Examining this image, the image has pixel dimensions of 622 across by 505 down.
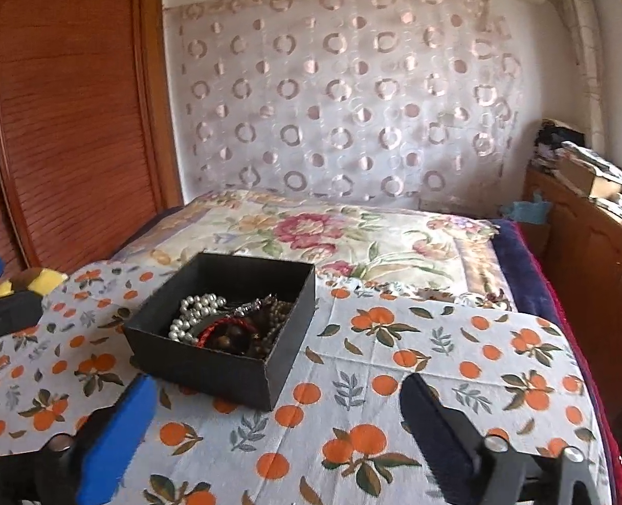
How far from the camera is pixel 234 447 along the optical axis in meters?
0.180

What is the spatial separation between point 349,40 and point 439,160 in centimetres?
94.8

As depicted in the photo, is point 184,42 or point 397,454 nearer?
point 397,454

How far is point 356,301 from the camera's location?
329mm

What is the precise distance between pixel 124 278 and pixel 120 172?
35.69 inches

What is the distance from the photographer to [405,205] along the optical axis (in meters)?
2.079

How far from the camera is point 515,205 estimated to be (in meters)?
1.457

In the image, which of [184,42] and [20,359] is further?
[184,42]

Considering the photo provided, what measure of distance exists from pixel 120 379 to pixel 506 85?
2.274 m

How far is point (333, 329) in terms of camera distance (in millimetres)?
293

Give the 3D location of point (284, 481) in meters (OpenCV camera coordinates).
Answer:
(-0.014, 0.142, 0.159)

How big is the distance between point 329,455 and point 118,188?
4.036 ft

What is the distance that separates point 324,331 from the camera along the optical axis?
0.289m

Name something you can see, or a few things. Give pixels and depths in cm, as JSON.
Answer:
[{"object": "wooden wardrobe", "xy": [65, 99], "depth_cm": 71.8}]

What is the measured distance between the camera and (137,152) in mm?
1143

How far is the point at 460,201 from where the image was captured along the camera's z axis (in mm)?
1927

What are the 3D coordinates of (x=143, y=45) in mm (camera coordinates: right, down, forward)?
(-679, -933, 1005)

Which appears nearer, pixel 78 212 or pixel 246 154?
pixel 78 212
